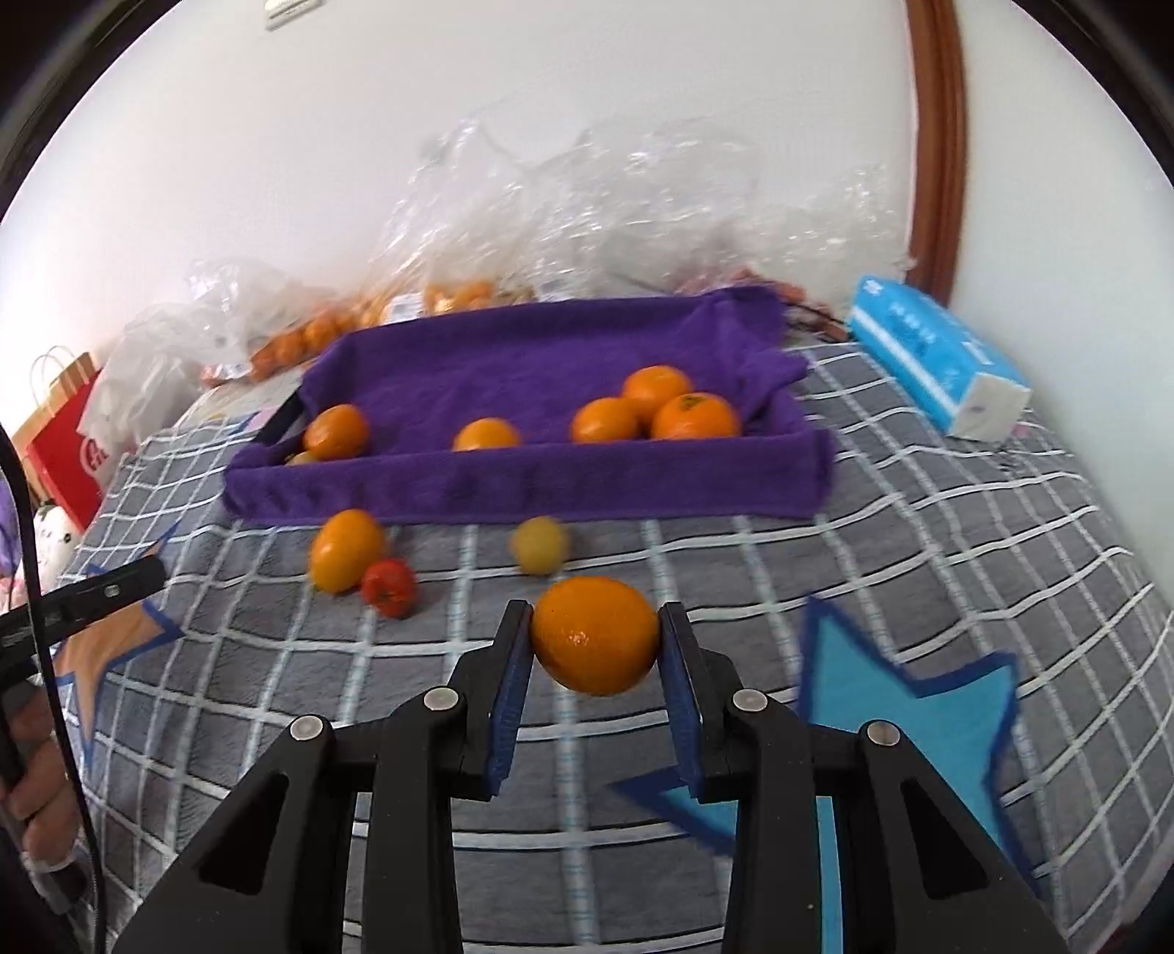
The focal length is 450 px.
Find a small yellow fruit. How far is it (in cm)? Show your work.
Pixel: (540, 544)
Edge pixels: (510, 546), (569, 546)
Span in the image = 569 − 510 = 59 px
Actual span ≈ 2.4 cm
Distance = focal length × actual span ÷ span in the image = 450 × 2.4 ÷ 59 = 18.3 cm
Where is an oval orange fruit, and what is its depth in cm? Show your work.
Pixel: (593, 630)
Edge pixels: (531, 635), (658, 635)
Span in the image = 658 − 531 = 127 px
Actual span ≈ 3.0 cm
Distance = focal length × actual span ÷ span in the image = 450 × 3.0 ÷ 127 = 10.6 cm
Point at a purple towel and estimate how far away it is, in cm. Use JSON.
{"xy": [527, 365], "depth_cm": 32.4}
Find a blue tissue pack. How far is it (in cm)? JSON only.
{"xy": [972, 392], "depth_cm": 20.7}
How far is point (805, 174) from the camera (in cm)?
39.0
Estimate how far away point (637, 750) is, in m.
0.127
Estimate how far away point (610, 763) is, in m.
0.124
